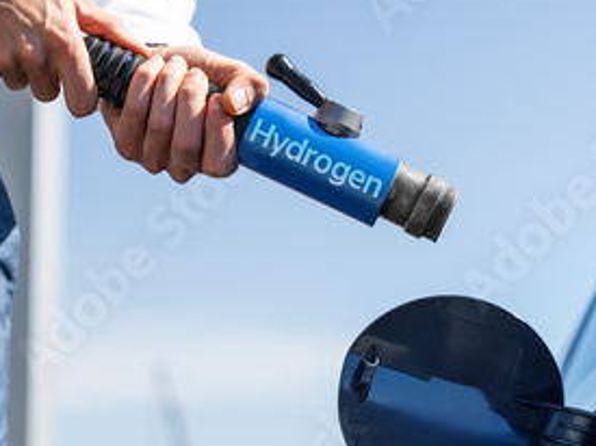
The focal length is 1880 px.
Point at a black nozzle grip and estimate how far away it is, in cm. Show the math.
Position in the image: (118, 70)
Edges: (87, 53), (209, 100)
Apparent size = sqrt((209 - 87)^2 + (100 - 53)^2) = 131 px
Real size: about 7.8 cm
Depth = focal length * real size / apparent size = 1880 * 7.8 / 131 = 111.9 cm
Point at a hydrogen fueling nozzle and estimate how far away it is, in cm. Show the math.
Position in the image: (313, 150)
Edges: (87, 42), (447, 215)
Apparent size = sqrt((447 - 87)^2 + (215 - 42)^2) = 399 px
Real size: about 23.0 cm
Depth = focal length * real size / apparent size = 1880 * 23.0 / 399 = 108.4 cm
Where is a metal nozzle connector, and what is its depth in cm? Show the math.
Position in the image: (419, 202)
Edges: (391, 187), (447, 219)
Apparent size = sqrt((447 - 391)^2 + (219 - 187)^2) = 64 px
Real size: about 3.7 cm
Depth = focal length * real size / apparent size = 1880 * 3.7 / 64 = 108.7 cm
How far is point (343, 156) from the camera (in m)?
1.080
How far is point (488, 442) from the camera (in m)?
0.986
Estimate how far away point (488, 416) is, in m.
0.987
